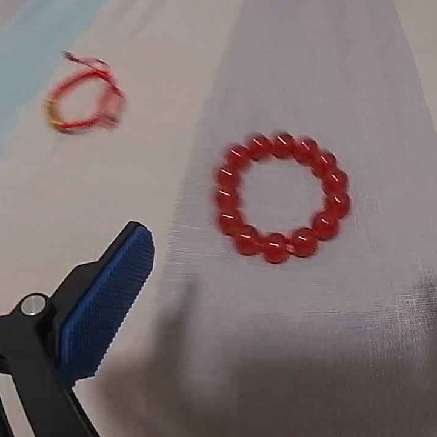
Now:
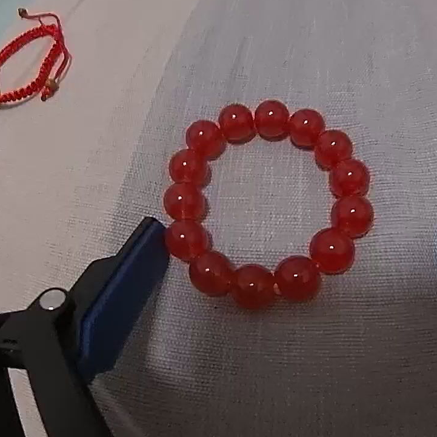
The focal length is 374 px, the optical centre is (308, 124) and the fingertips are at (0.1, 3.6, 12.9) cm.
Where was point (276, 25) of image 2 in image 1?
[281, 74]
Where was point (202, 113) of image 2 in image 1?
[233, 139]
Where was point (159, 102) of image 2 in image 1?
[201, 130]
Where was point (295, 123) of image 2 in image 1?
[298, 147]
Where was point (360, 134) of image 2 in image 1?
[342, 155]
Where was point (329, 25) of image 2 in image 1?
[320, 76]
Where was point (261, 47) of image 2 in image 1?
[272, 92]
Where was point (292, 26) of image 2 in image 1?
[293, 76]
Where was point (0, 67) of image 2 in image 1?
[59, 101]
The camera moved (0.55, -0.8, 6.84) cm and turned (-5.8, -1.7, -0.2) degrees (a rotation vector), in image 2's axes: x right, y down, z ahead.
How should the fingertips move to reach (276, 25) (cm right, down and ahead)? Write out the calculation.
Same point in image 1: (281, 74)
Lens distortion: too large to triangulate
Depth ≈ 17.8 cm
Right of the camera ≈ -1.6 cm
Down from the camera ≈ -4.9 cm
Offset = (right, down, depth) − fingertips = (-1.6, -4.9, 17.8) − (0.1, 3.6, 12.9) = (-1.7, -8.5, 4.9) cm
Is that point where the fingertips would close? no
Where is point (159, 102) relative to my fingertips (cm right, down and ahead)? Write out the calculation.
Same point in image 1: (201, 130)
Lens distortion: too large to triangulate
Depth ≈ 14.5 cm
Right of the camera ≈ -6.1 cm
Down from the camera ≈ -0.9 cm
Offset = (right, down, depth) − fingertips = (-6.1, -0.9, 14.5) − (0.1, 3.6, 12.9) = (-6.2, -4.5, 1.6) cm
Is that point where the fingertips would close? no
